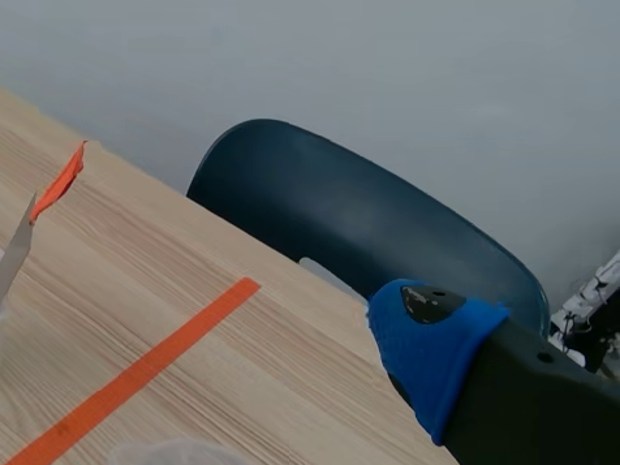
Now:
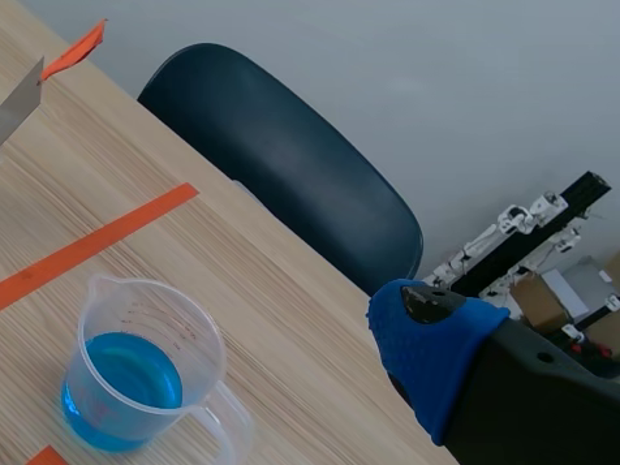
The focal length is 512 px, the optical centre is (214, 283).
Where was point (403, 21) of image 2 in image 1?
[469, 48]
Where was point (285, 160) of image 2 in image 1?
[359, 229]
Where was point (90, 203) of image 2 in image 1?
[136, 324]
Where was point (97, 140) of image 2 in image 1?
[141, 248]
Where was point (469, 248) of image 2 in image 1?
[603, 273]
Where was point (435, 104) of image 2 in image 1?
[527, 125]
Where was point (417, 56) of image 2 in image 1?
[494, 80]
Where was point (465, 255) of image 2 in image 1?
[600, 283]
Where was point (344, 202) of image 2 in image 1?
[437, 266]
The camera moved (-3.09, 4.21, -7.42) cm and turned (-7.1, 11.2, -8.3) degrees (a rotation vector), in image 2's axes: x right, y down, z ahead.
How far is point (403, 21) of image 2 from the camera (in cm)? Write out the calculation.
In image 1: (469, 48)
Lens distortion: small
Corrected for the turn = (469, 48) rotated by (7.1, -11.2, 8.3) degrees = (399, 22)
Disparity in x = 399 - 403 = -4 px, too small to triangulate
Depth ≈ 117.4 cm
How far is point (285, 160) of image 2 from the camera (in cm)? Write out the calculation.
In image 1: (359, 229)
Lens distortion: small
Corrected for the turn = (359, 229) rotated by (7.1, -11.2, 8.3) degrees = (268, 181)
Disparity in y = 181 - 160 = 21 px
Pixels from centre = 181 - 283 = -102 px
Depth = (focal length × move down - pixels from centre × move ahead) / disparity = (512 × 4.21 - (-102) × (-7.42)) / 21 = (2155.52 - 756.84) / 21 = 1398.68 / 21 = 66.6 cm
